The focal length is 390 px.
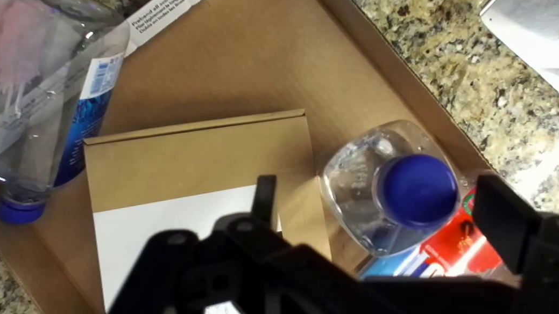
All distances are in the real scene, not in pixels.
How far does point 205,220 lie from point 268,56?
15.0 cm

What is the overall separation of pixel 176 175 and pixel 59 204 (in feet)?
0.40

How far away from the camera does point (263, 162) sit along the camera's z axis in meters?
0.31

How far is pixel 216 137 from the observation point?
11.92 inches

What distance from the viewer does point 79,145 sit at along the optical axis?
291 millimetres

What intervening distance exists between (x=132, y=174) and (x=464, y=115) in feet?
0.90

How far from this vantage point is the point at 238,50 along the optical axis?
34.6 centimetres

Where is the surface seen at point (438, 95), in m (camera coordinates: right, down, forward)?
(0.139, -0.054, 0.336)

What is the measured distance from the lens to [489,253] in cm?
26.6

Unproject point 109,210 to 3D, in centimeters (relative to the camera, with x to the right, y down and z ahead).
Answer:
(-12.0, 3.8, 28.8)

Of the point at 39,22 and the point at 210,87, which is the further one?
the point at 210,87

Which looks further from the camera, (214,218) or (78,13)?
(214,218)

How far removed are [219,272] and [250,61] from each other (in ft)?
0.84

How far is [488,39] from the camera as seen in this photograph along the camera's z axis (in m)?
0.34

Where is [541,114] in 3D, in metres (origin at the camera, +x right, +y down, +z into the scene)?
(0.228, -0.037, 0.329)

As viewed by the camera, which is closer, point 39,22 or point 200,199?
point 39,22

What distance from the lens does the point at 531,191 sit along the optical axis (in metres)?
0.33

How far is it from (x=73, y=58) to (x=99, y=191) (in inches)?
3.65

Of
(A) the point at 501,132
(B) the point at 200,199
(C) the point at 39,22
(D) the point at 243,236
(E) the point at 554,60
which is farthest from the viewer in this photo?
(E) the point at 554,60

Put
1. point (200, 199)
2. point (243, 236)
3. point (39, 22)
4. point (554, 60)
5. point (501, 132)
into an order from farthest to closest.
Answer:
point (554, 60) → point (501, 132) → point (200, 199) → point (39, 22) → point (243, 236)

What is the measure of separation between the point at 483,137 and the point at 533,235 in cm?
24.7

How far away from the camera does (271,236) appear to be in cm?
11.3

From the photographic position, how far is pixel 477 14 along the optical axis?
0.34 metres
